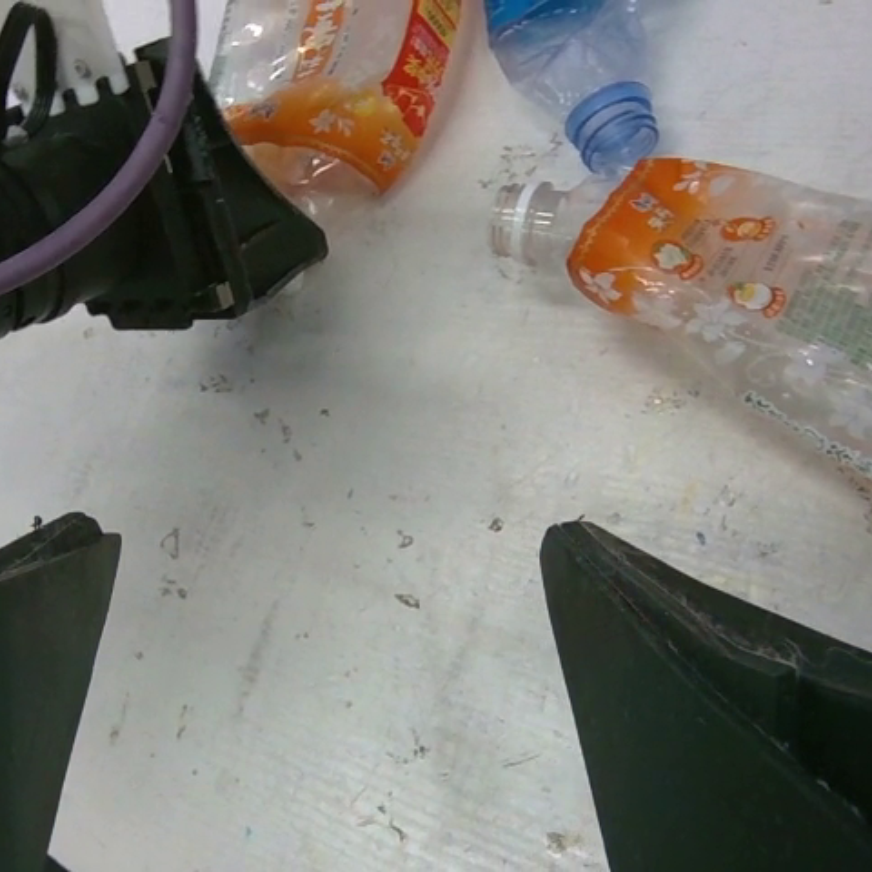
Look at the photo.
How far do the arm's fingertips sit from the flattened floral orange bottle, in m? 0.172 metres
